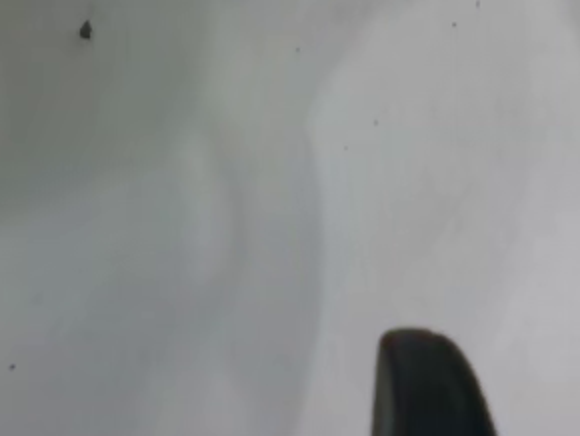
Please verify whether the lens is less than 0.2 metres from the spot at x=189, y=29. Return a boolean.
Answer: False
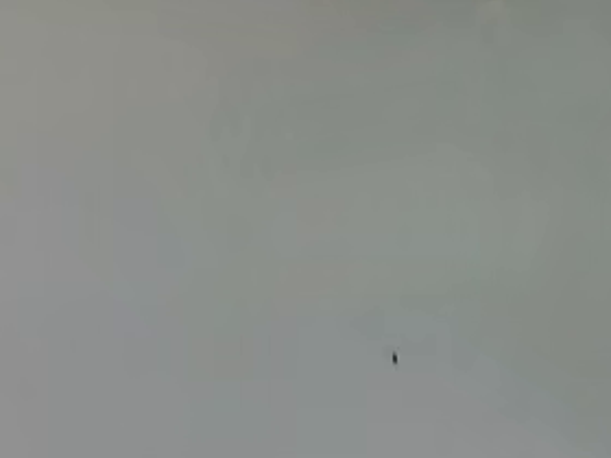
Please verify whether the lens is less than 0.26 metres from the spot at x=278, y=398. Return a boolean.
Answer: False
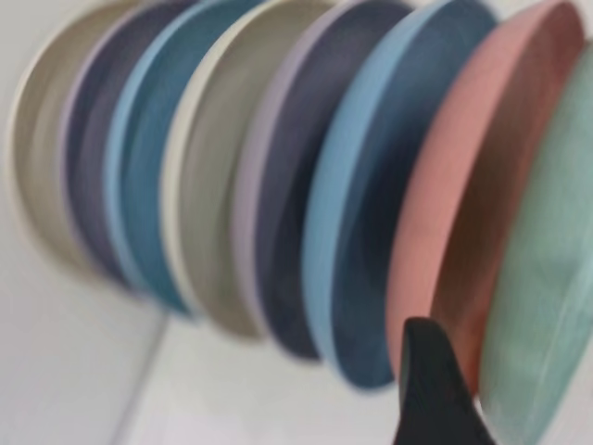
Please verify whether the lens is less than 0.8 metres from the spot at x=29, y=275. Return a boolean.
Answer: True
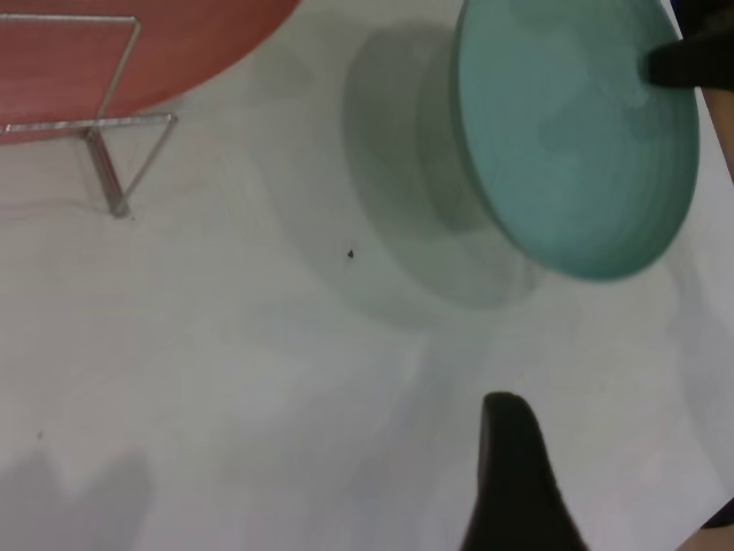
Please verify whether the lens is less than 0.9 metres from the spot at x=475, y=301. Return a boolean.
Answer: True
